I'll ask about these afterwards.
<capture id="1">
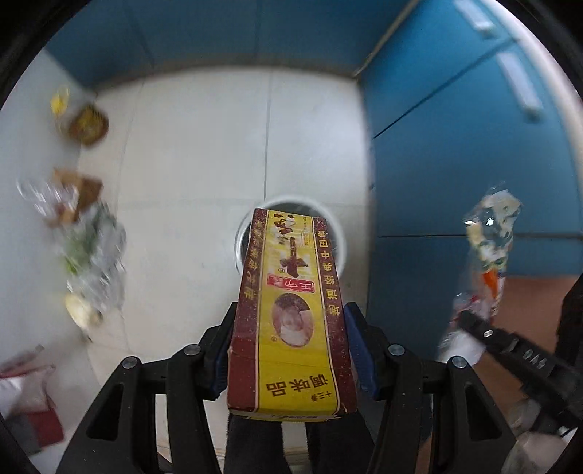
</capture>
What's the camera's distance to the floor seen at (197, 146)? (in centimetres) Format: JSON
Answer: {"answer_cm": 69.9}
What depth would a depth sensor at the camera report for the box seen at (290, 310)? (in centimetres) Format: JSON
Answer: {"answer_cm": 10.1}
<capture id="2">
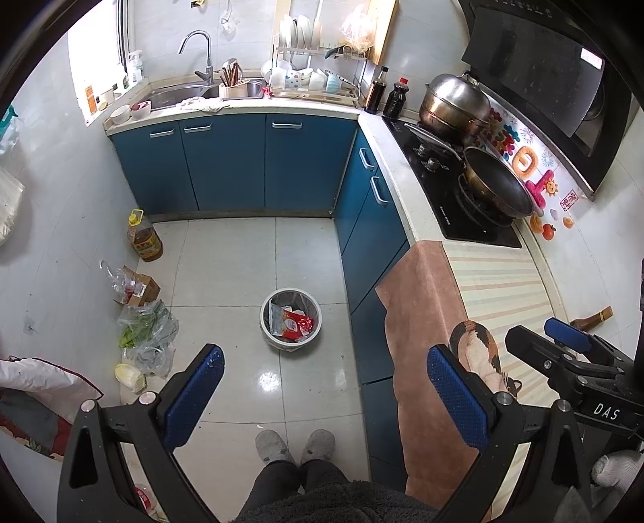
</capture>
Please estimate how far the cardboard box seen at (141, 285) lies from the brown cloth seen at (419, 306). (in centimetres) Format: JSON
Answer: {"answer_cm": 122.7}
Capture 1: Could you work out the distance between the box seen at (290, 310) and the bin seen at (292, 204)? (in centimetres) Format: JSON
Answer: {"answer_cm": 42.9}
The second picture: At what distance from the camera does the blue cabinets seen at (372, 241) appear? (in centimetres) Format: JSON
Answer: {"answer_cm": 90.5}
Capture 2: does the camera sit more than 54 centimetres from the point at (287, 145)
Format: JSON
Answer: {"answer": true}
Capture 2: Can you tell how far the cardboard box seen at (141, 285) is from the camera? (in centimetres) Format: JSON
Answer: {"answer_cm": 99.5}
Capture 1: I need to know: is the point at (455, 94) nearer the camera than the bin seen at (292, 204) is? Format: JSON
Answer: {"answer": true}
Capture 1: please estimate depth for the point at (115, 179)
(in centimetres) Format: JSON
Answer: {"answer_cm": 64.7}
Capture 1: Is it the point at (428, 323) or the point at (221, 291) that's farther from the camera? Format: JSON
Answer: {"answer": "point at (221, 291)"}
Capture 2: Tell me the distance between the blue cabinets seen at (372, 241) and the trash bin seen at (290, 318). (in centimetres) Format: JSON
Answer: {"answer_cm": 45.9}
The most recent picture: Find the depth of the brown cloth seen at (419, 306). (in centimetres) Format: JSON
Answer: {"answer_cm": 57.0}
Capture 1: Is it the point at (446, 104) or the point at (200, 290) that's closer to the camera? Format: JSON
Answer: {"answer": "point at (446, 104)"}
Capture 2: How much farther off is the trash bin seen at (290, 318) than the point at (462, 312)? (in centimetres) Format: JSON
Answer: {"answer_cm": 51.2}
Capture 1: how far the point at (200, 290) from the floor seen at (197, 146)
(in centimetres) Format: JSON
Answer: {"answer_cm": 51.5}
